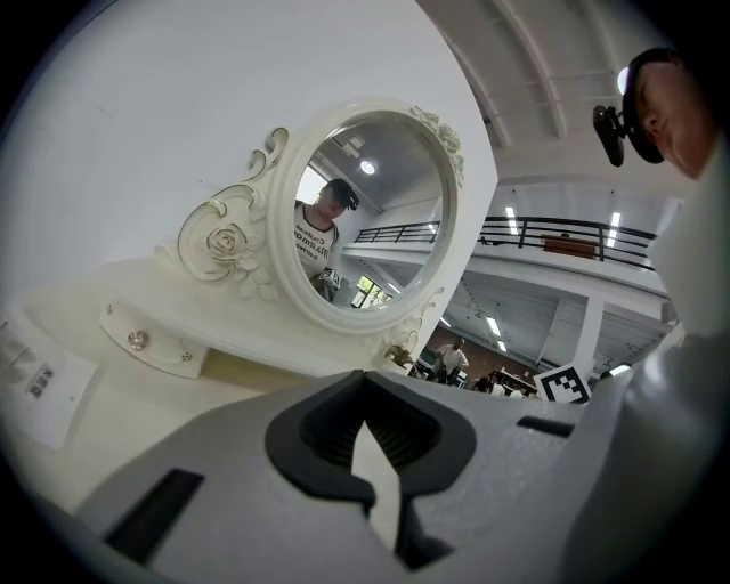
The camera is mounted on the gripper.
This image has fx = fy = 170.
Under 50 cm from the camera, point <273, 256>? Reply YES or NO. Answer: YES
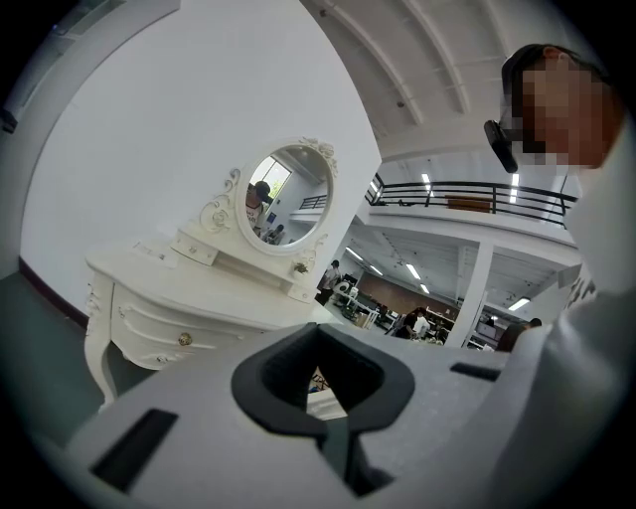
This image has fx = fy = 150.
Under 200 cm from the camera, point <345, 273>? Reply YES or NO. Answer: NO
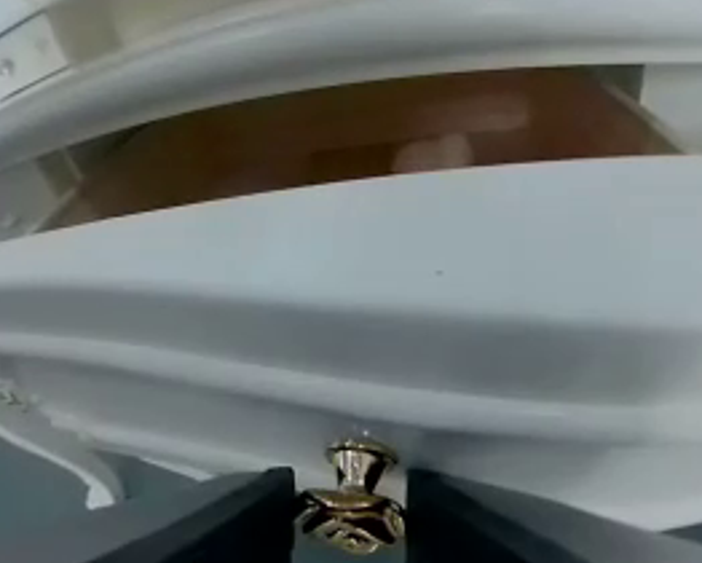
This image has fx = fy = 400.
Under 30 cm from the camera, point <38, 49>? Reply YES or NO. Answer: NO
